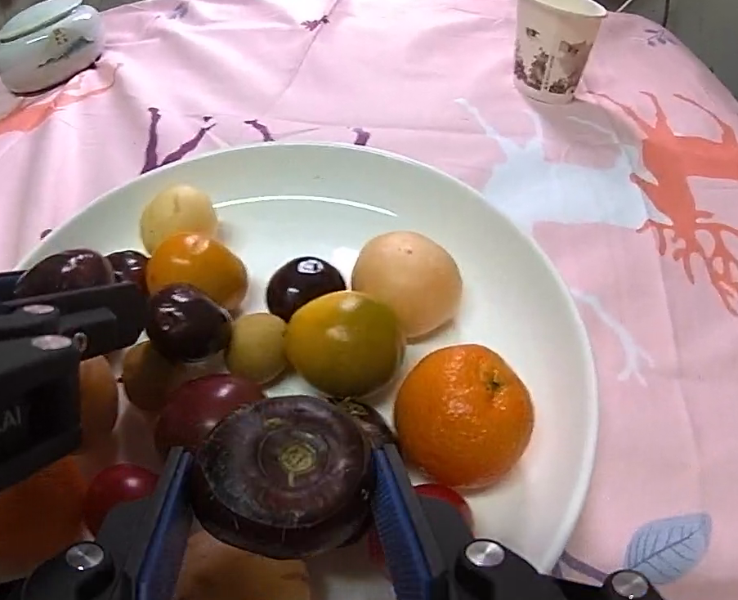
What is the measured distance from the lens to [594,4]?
12.56 inches

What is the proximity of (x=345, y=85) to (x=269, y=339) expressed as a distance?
269 millimetres

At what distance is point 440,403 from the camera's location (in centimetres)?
14.9

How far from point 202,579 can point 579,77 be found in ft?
1.322

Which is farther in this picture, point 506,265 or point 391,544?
point 506,265

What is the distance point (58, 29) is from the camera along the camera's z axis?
0.406 m

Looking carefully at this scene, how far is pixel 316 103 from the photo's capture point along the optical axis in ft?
1.174

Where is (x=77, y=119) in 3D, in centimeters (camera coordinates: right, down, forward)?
(-24.8, -16.5, 36.8)

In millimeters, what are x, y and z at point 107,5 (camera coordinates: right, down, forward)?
(-617, -764, 982)

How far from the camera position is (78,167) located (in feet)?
1.039

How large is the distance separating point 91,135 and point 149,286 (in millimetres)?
240

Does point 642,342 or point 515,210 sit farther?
point 515,210

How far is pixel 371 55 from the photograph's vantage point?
409mm

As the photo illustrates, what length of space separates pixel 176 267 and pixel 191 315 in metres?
0.035

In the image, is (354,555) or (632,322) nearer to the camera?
(354,555)

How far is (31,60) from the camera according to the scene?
40.8 cm

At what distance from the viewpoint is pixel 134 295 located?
13.3 centimetres

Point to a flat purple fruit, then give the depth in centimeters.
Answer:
[282,470], 10.6 centimeters
